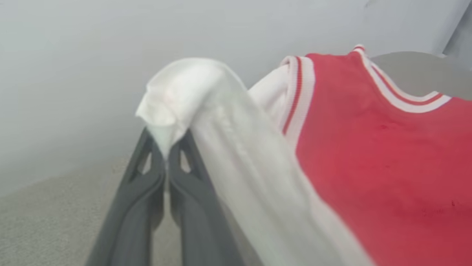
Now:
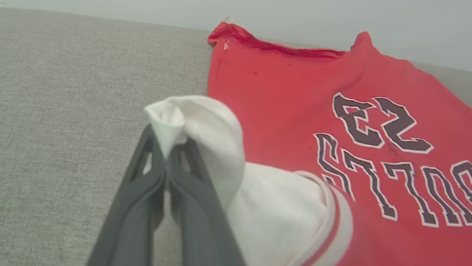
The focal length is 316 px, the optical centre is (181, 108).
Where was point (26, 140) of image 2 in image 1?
out of view
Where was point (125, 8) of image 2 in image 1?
out of view
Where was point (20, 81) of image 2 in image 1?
out of view
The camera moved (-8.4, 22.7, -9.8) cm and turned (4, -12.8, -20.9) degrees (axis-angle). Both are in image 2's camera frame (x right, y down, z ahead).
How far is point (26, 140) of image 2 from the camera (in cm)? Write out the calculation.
Same point in image 1: out of view, so can't triangulate
Depth by eye: about 24.7 cm
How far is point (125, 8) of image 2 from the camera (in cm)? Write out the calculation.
Same point in image 1: out of view, so can't triangulate
Depth by eye: about 66.4 cm
